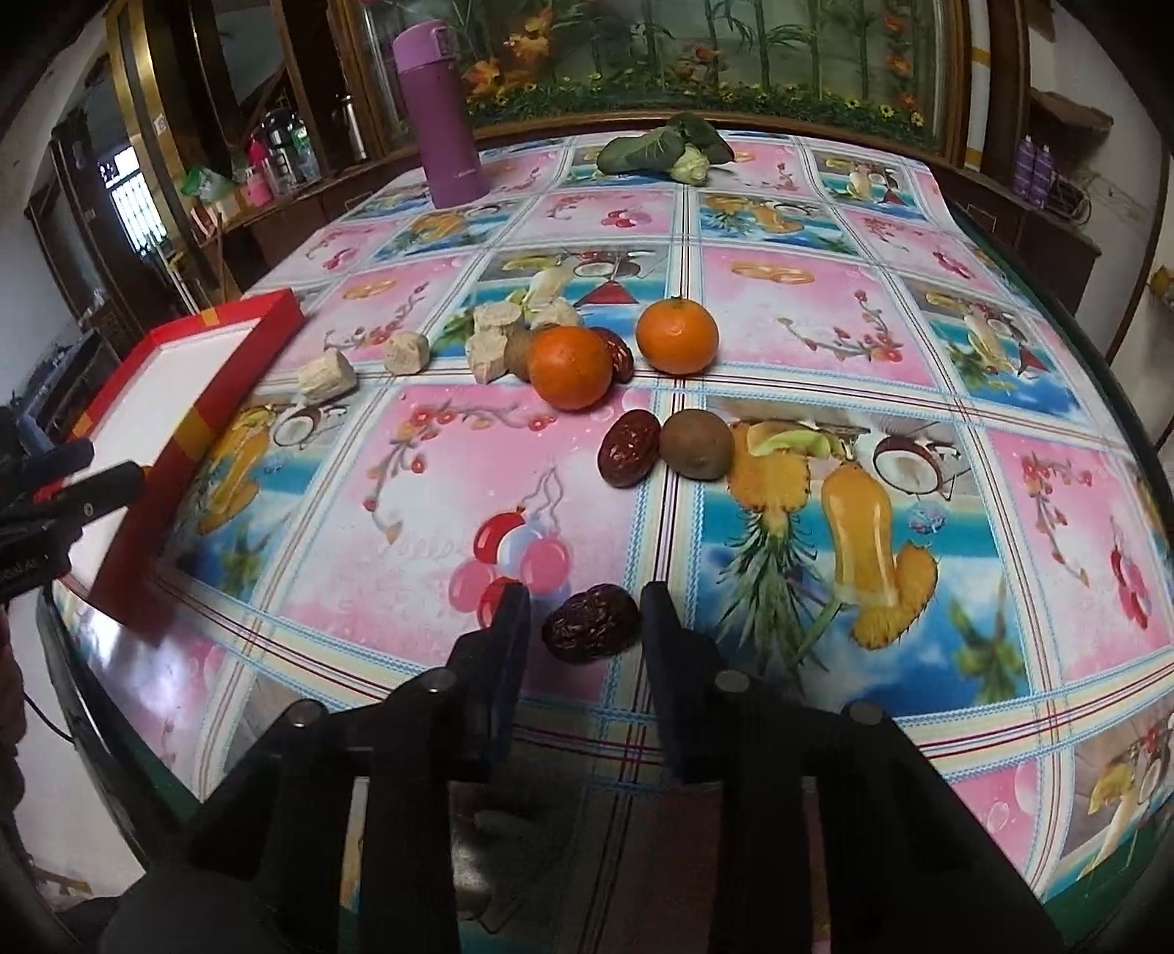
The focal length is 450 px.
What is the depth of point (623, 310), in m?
0.228
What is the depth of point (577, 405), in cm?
17.4
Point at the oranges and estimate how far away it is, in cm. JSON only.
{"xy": [571, 367], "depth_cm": 16.4}
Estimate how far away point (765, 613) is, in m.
0.122
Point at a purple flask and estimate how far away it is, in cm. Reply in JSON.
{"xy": [440, 117], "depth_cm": 33.1}
